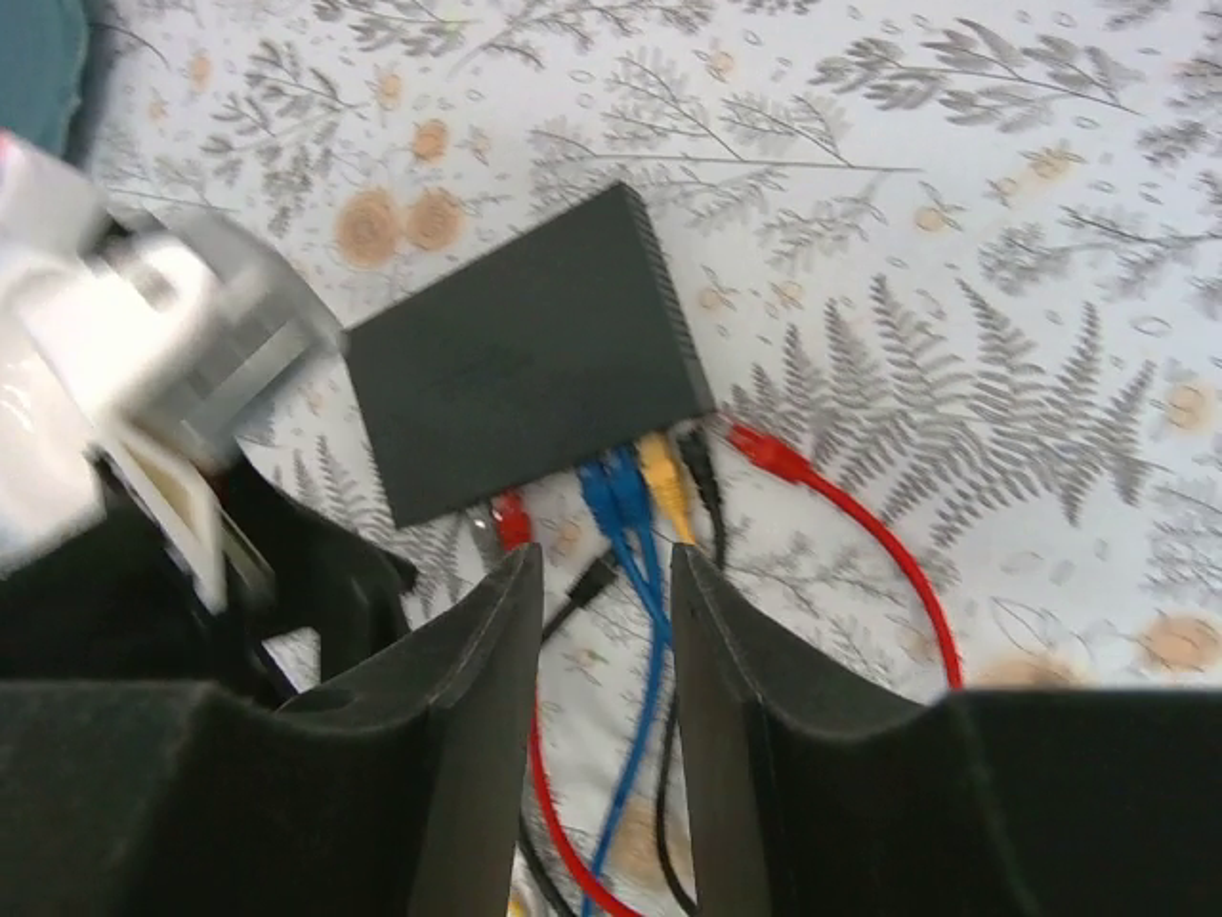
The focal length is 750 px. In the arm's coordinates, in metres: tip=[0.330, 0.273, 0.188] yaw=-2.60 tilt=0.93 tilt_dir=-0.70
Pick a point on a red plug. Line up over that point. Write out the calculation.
Red plug: at (770, 453)
Going straight down, the gripper lands at: (778, 509)
Error right in the picture ≈ 0.000 m
Error up in the picture ≈ 0.022 m
Picture right, in the arm's axes = (cos(yaw), sin(yaw)) = (cos(-2.60), sin(-2.60)) = (-0.857, -0.516)
Picture up, in the arm's axes = (-sin(yaw), cos(yaw)) = (0.516, -0.857)
Move = error right × picture right + error up × picture up = 0.000 × (-0.857, -0.516) + 0.022 × (0.516, -0.857) = (0.011, -0.019) m
Goal = tip + move = (0.330, 0.273) + (0.011, -0.019) = (0.341, 0.254) m
Length of the move = √(0.011² + (-0.019)²) = 0.022 m
Lined up to begin with (within 0.02 m)? 0.022 ≥ 0.02, so no
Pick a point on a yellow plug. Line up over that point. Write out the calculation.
Yellow plug: at (659, 469)
Going straight down, the gripper lands at: (778, 509)
Error right in the picture ≈ -0.044 m
Error up in the picture ≈ 0.016 m
Picture right, in the arm's axes = (cos(yaw), sin(yaw)) = (cos(-2.60), sin(-2.60)) = (-0.857, -0.516)
Picture up, in the arm's axes = (-sin(yaw), cos(yaw)) = (0.516, -0.857)
Move = error right × picture right + error up × picture up = -0.044 × (-0.857, -0.516) + 0.016 × (0.516, -0.857) = (0.046, 0.009) m
Goal = tip + move = (0.330, 0.273) + (0.046, 0.009) = (0.376, 0.282) m
Length of the move = √(0.046² + 0.009²) = 0.047 m
Lined up to begin with (within 0.02 m)? 0.047 ≥ 0.02, so no
